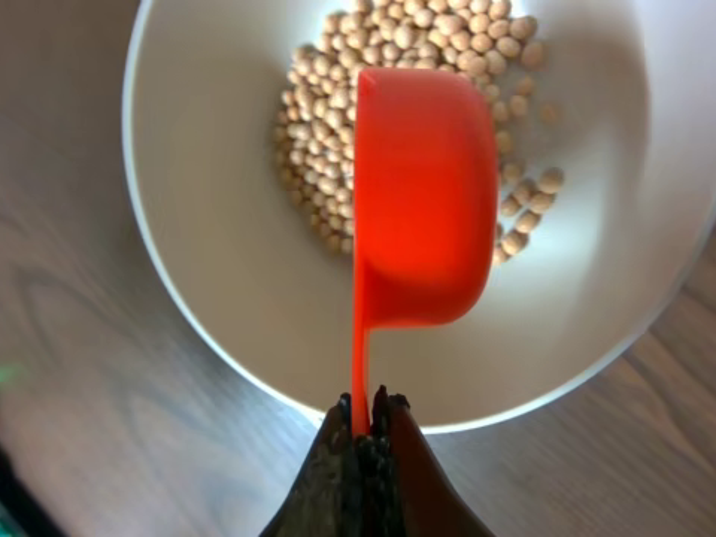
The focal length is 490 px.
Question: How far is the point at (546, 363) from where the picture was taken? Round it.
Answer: 0.13 m.

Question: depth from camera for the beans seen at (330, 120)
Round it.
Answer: 0.19 m.

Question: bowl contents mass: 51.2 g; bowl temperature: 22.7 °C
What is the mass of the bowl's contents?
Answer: 51.2 g

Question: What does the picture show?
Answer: A gripper holds a red-orange scoop over a white bowl of small round beige beans on a wooden surface.

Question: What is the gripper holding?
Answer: It is holding a red-orange scoop by its handle.

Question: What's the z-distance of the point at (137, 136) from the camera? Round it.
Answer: 0.16 m.

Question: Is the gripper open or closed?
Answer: The gripper is closed on a thin handle.

